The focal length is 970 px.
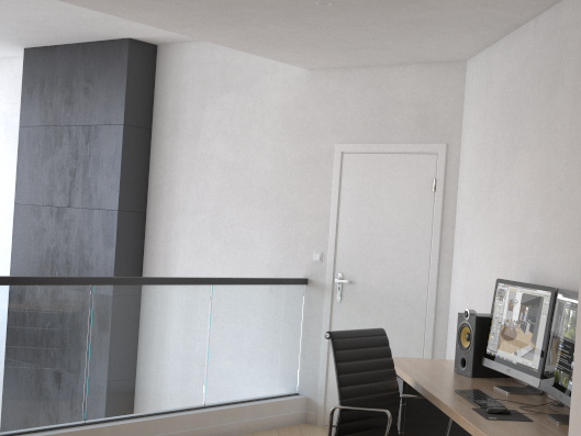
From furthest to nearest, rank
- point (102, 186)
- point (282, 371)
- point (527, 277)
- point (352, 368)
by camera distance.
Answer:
point (102, 186) → point (282, 371) → point (527, 277) → point (352, 368)

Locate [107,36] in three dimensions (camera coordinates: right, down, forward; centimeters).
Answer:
(-156, -155, 849)

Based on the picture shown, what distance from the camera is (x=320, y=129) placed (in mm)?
7458

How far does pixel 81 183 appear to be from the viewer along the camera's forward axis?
8765 millimetres

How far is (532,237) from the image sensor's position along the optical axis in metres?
5.02

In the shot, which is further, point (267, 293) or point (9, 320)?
point (267, 293)

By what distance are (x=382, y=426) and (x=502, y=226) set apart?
145 cm

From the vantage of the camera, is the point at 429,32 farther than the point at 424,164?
No

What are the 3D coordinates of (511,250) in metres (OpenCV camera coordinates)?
(1.23, 0.18, 5.35)

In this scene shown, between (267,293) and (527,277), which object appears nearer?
(527,277)

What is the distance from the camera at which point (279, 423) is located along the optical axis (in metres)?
7.15

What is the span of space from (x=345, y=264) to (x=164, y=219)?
2009 millimetres

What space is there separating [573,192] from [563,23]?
0.90 m

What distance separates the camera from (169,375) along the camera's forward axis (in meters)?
6.44

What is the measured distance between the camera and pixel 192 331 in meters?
6.58

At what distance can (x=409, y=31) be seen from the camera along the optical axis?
585cm

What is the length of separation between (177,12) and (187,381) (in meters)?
2.42

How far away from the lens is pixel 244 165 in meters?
7.95

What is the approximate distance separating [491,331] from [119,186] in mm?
4344

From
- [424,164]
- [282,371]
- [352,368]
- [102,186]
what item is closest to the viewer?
[352,368]

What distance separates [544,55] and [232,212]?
3561 millimetres

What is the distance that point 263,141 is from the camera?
7.83 meters

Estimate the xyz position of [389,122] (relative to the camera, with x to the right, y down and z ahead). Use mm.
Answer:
(717, -691, 7043)
